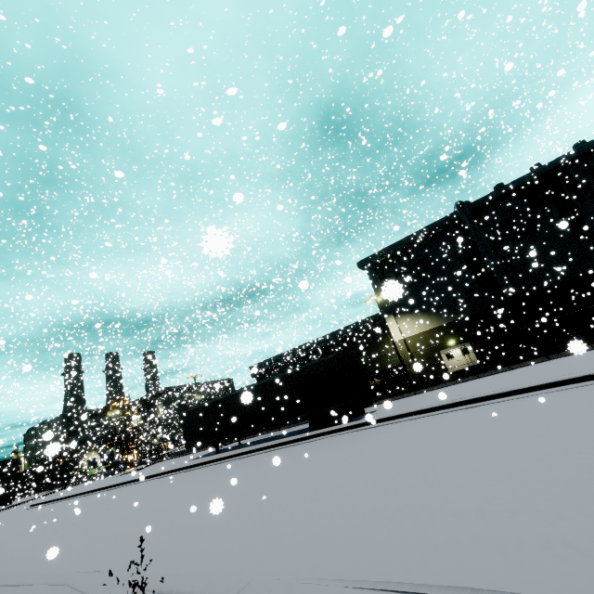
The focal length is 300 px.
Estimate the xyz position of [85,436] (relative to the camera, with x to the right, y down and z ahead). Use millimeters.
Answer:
(-51854, 34303, 72938)

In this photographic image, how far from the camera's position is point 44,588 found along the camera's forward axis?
539 cm

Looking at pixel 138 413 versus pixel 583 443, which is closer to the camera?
pixel 583 443

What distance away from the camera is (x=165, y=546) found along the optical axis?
648cm

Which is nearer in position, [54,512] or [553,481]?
[553,481]

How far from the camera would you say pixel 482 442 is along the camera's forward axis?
6.79 meters

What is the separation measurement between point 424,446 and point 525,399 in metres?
4.50

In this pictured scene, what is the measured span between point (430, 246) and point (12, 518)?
4607 centimetres

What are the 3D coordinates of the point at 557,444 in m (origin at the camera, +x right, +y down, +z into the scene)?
(4.70, 2.66, 5.37)

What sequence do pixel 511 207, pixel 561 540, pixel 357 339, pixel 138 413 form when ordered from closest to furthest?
1. pixel 561 540
2. pixel 511 207
3. pixel 357 339
4. pixel 138 413

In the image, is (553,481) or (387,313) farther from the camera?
(387,313)

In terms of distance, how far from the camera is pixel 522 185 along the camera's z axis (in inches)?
1158

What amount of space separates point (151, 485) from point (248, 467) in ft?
26.8

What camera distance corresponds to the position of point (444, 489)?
16.3 feet

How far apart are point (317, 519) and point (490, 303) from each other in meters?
31.1

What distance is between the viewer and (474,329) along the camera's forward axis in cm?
3064

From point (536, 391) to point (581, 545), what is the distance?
911 centimetres

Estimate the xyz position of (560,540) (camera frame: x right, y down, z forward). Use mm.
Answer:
(2641, 2445, 2980)

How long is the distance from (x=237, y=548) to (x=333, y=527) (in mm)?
1793

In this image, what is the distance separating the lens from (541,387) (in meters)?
10.0

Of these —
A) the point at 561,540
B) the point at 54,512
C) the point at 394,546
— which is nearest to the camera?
the point at 561,540

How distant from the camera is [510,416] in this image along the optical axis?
823 centimetres

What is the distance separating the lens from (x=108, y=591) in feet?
14.2
